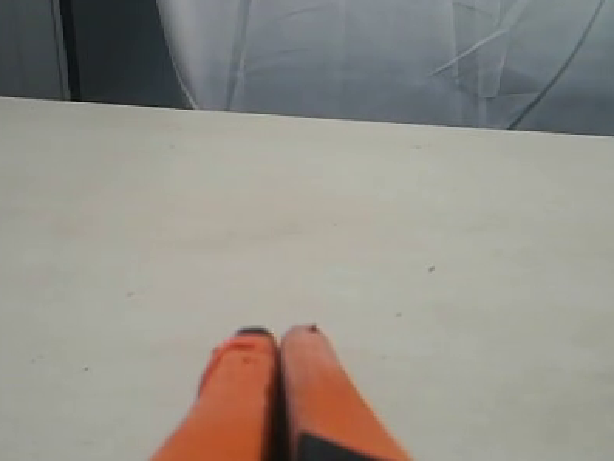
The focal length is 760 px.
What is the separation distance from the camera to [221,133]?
2.136 feet

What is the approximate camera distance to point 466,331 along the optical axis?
0.444m

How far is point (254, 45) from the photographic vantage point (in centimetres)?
74.5

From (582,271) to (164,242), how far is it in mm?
271

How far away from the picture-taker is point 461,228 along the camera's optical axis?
21.34 inches

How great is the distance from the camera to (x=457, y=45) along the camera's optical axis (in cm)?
74.5

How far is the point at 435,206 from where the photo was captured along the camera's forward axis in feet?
1.856

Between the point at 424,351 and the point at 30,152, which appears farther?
the point at 30,152

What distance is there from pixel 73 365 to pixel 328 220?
21.1 centimetres

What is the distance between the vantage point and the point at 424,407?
39.2cm

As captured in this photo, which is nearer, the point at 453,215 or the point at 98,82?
the point at 453,215

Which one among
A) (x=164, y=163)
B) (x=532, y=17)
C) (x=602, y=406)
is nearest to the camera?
(x=602, y=406)

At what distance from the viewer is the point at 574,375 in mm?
420

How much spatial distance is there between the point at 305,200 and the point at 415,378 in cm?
19.0

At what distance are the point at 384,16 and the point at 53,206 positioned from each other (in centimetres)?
37.7

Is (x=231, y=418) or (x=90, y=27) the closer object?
(x=231, y=418)

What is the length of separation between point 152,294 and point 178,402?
0.091 m

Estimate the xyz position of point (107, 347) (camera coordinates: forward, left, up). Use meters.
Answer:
(0.413, 0.108, -0.063)

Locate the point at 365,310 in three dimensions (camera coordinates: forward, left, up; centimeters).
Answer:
(45.5, -3.4, -4.7)

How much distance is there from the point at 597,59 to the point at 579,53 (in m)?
0.019

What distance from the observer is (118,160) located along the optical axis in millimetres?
598

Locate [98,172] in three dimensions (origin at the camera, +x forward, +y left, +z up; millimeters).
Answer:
(579, 161, 45)

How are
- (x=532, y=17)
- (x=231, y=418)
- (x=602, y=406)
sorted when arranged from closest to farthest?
1. (x=231, y=418)
2. (x=602, y=406)
3. (x=532, y=17)
